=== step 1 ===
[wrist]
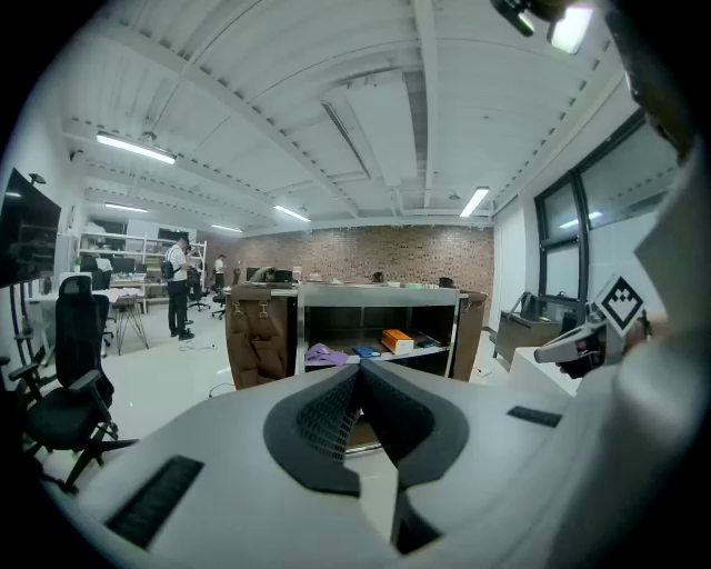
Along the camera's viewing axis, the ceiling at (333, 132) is 5.5 feet out.
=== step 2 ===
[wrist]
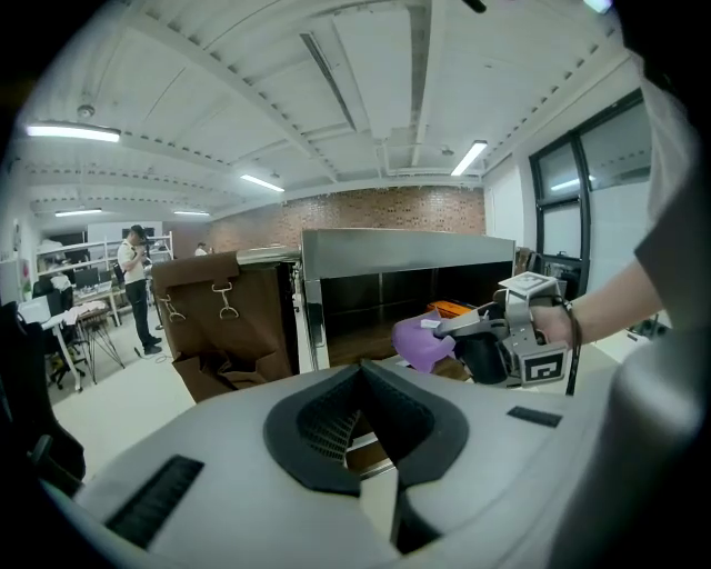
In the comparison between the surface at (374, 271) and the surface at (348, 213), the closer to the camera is the surface at (374, 271).
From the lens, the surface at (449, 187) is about 10.9 feet away.
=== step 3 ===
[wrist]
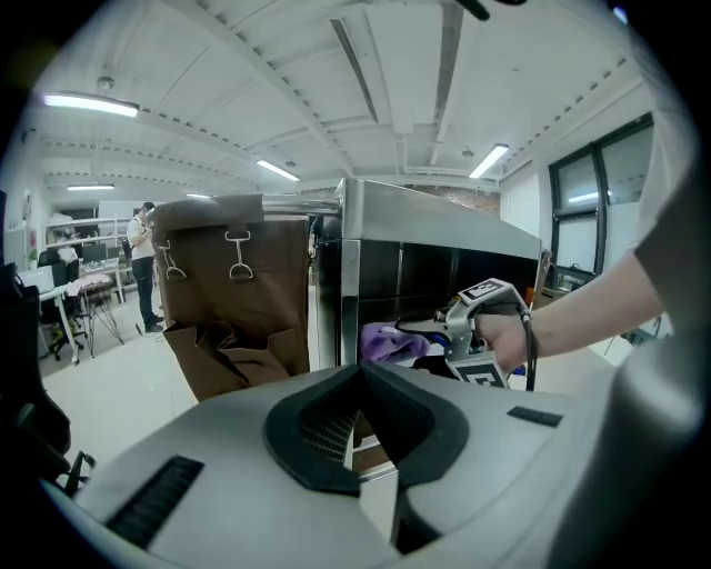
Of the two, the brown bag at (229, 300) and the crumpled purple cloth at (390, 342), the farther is the crumpled purple cloth.
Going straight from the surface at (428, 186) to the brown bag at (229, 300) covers 13.8 feet.
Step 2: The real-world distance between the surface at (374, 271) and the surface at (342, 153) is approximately 11.1 feet.
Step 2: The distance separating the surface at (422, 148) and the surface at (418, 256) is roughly 11.1 feet.
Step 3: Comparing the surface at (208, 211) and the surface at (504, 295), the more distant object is the surface at (504, 295).
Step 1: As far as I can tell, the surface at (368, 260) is 13.5 feet from the camera.
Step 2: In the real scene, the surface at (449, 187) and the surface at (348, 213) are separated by 8.1 feet, point to point.
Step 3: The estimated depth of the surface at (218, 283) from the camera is 0.6 feet.
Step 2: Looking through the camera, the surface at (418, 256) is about 1.0 feet away.
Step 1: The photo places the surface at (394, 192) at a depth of 8.8 feet.
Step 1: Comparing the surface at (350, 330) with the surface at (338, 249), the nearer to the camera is the surface at (350, 330).
